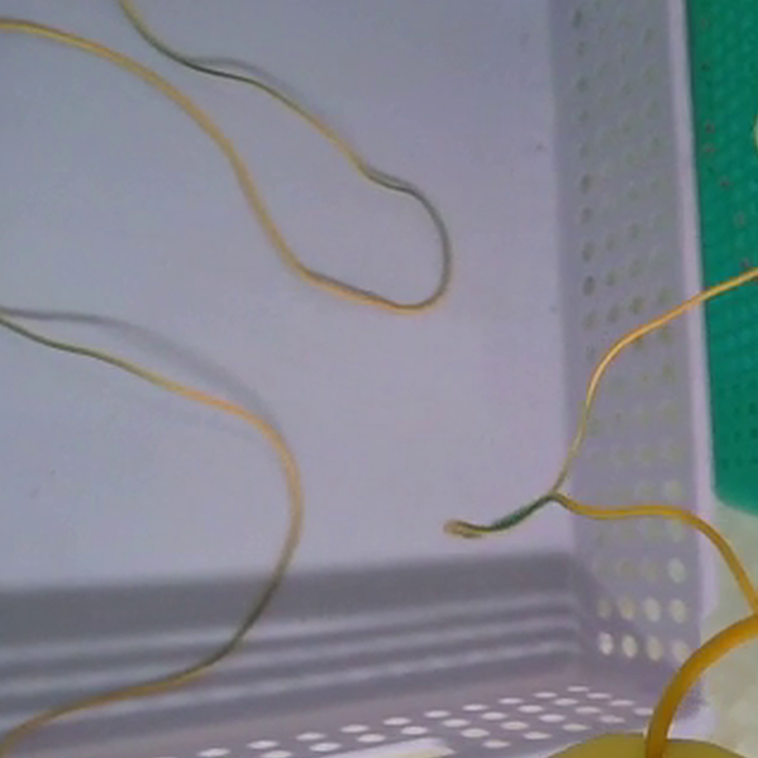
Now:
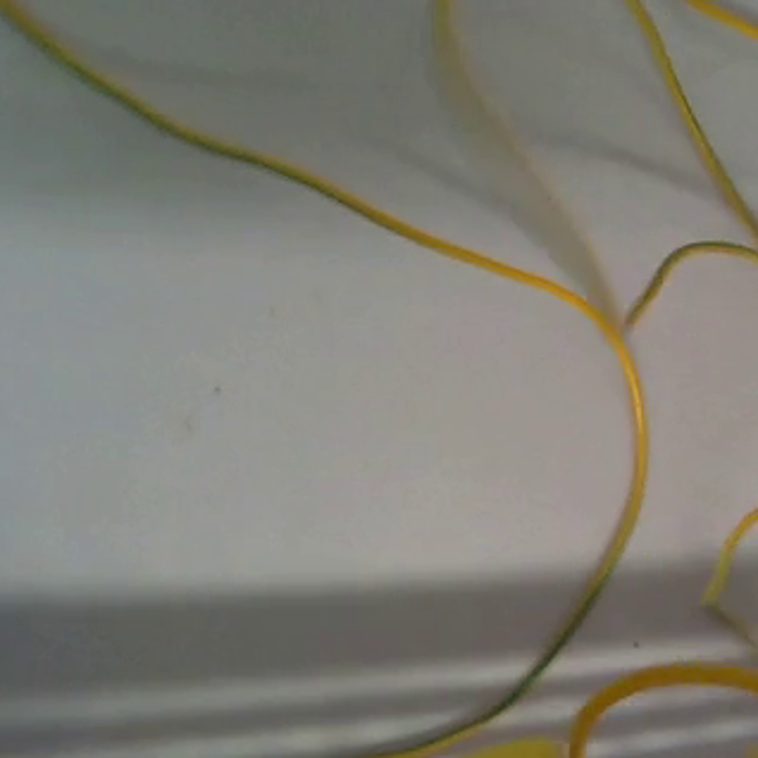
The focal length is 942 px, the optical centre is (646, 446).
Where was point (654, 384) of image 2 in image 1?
[302, 470]
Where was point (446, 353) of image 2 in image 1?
[183, 454]
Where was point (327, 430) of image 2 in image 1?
[114, 495]
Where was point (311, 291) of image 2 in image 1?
[106, 422]
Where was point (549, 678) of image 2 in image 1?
[249, 640]
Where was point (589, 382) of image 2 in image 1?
[265, 468]
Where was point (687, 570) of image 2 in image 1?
[330, 575]
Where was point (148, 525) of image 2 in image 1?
[7, 548]
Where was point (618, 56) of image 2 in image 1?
[272, 305]
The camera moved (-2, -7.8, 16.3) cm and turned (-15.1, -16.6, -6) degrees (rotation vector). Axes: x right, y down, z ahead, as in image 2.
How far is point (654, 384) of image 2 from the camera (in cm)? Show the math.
Match in image 1: (302, 470)
Lens distortion: small
Corrected for the turn = (302, 470) rotated by (15.1, 16.6, 6) degrees = (596, 201)
Shift in y = 201 − 384 = -183 px
Pixels from centre = 201 − 446 = -245 px
Depth = (focal length × move down − pixels from centre × move ahead) ÷ shift = (942 × (-7.8) − (-245) × 16.3) ÷ (-183) = (-7347.6 − (-3993.5)) ÷ (-183) = -3354.1 ÷ (-183) = 18.3 cm
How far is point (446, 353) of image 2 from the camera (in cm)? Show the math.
Match in image 1: (183, 454)
Lens distortion: small
Corrected for the turn = (183, 454) rotated by (15.1, 16.6, 6) degrees = (492, 177)
Shift in y = 177 − 353 = -176 px
Pixels from centre = 177 − 446 = -269 px
Depth = (focal length × move down − pixels from centre × move ahead) ÷ shift = (942 × (-7.8) − (-269) × 16.3) ÷ (-176) = (-7347.6 − (-4384.7)) ÷ (-176) = -2962.9 ÷ (-176) = 16.8 cm
